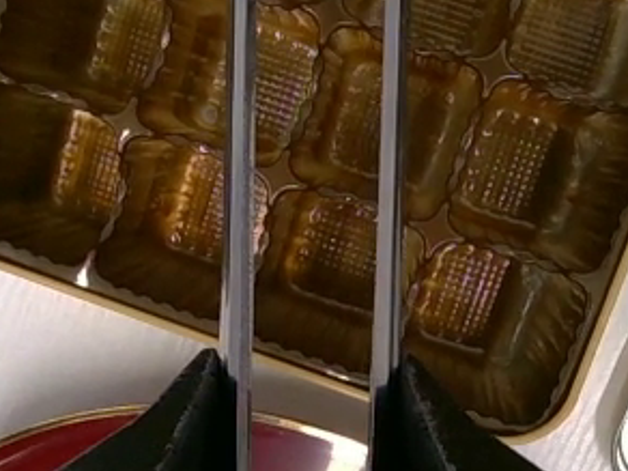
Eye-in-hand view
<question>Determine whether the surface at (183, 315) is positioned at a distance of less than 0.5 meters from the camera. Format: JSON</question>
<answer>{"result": true}</answer>
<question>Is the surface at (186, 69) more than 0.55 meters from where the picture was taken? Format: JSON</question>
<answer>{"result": false}</answer>
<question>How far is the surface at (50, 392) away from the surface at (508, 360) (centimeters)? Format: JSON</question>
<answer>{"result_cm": 15.6}</answer>
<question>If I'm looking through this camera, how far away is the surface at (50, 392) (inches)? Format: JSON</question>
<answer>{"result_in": 11.4}</answer>
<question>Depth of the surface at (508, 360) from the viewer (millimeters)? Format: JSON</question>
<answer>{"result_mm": 251}</answer>
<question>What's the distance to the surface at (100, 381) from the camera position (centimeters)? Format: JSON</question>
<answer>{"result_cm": 28.7}</answer>
